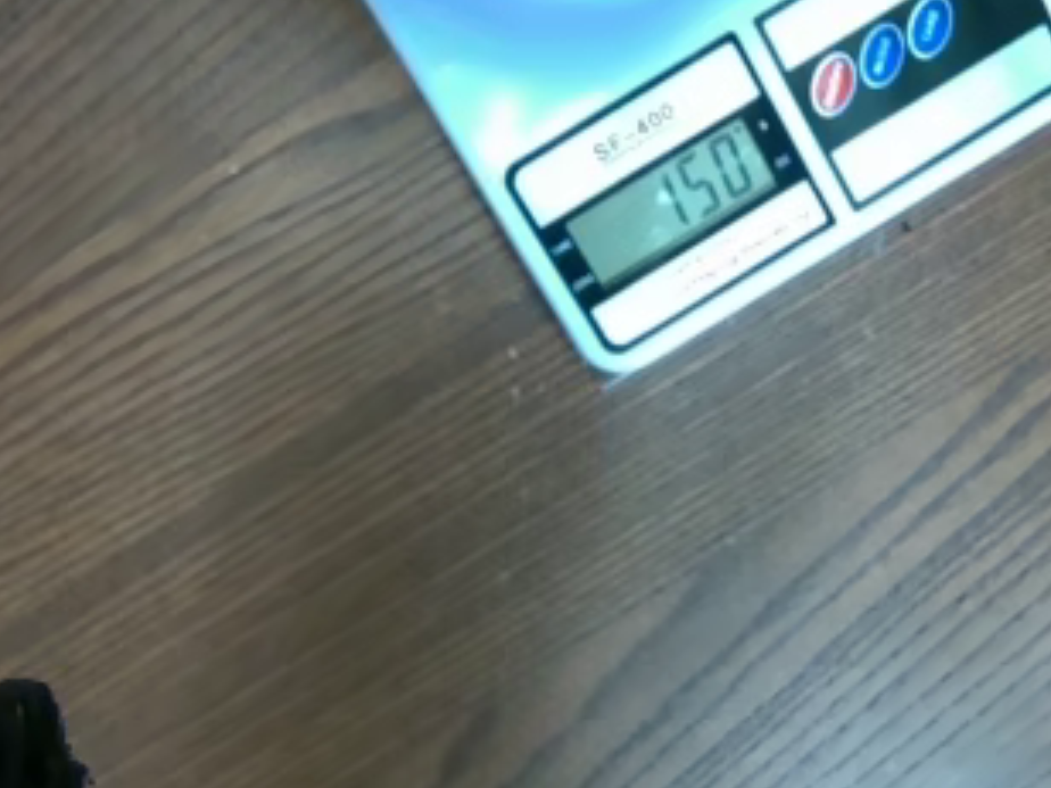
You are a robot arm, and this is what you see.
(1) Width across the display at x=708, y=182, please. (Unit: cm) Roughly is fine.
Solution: 2 centimeters.
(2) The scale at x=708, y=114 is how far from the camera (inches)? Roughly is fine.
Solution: 11 inches.
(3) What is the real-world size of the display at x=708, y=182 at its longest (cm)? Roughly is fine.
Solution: 5 centimeters.
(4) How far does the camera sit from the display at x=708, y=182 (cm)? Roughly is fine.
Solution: 29 centimeters.
